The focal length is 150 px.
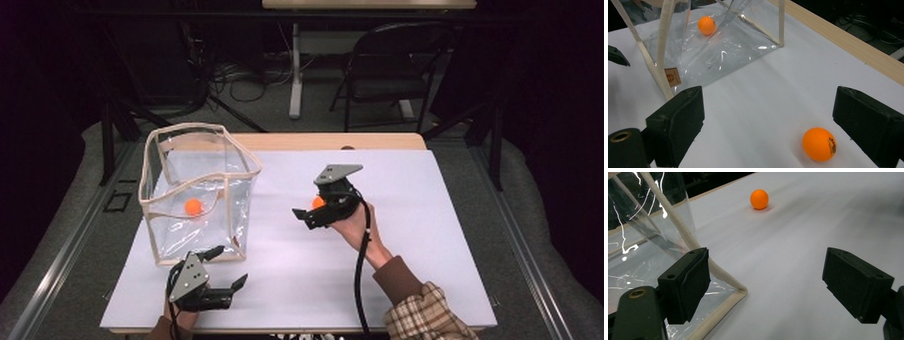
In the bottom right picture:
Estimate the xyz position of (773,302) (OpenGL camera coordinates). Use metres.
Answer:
(0.019, -0.049, -0.161)

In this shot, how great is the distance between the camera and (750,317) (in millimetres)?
151

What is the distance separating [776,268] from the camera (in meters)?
0.199

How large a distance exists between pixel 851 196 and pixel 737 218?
26.1cm

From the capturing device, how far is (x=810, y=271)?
188 millimetres

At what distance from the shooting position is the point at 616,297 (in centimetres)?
19.1

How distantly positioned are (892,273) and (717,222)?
0.290 meters

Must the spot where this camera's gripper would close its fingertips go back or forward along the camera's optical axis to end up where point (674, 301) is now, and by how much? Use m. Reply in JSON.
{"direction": "back", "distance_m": 0.043}

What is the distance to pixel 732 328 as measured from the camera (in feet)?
0.477

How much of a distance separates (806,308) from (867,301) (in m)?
0.088

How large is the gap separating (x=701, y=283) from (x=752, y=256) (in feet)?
0.453

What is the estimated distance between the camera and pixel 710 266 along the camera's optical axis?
0.125 metres

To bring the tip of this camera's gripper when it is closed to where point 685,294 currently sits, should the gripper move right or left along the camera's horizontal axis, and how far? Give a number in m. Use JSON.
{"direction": "left", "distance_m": 0.043}

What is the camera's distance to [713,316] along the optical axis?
149 millimetres

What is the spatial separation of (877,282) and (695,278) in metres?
0.087

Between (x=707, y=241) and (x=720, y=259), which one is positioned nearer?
(x=720, y=259)

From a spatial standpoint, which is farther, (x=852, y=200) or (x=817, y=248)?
(x=852, y=200)

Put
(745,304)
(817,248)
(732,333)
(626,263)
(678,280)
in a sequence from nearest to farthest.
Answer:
1. (678,280)
2. (732,333)
3. (745,304)
4. (817,248)
5. (626,263)

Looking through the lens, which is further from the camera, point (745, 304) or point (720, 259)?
point (720, 259)

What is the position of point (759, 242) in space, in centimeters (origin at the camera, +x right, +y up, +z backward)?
(0.5, 2.1, -24.4)

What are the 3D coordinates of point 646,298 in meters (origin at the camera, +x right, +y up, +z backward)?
(-0.044, -0.017, -0.061)

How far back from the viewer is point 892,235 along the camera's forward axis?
0.735 feet

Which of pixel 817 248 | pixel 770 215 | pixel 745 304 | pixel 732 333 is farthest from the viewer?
pixel 770 215

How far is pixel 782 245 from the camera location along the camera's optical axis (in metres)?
0.234

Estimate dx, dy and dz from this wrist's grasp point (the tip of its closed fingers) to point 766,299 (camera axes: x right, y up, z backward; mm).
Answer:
(2, -45, -54)

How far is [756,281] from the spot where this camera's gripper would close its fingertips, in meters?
0.080

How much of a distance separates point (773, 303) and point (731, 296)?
4.7 cm
